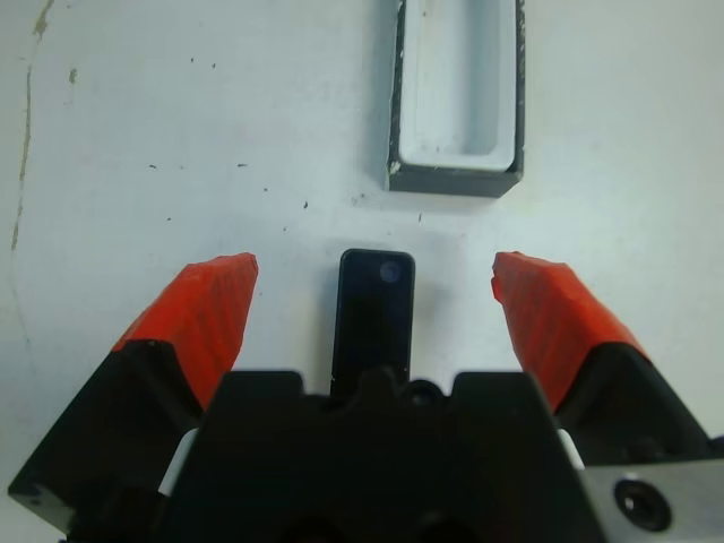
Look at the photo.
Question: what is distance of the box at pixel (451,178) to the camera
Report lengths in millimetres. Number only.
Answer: 123

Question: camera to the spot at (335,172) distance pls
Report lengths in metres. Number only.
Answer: 0.138

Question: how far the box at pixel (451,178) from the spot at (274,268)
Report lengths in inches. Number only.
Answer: 3.0

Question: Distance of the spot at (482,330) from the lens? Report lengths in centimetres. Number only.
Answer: 13.5

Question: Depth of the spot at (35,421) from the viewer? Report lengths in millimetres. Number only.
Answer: 126

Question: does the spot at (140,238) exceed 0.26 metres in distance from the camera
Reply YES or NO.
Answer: NO

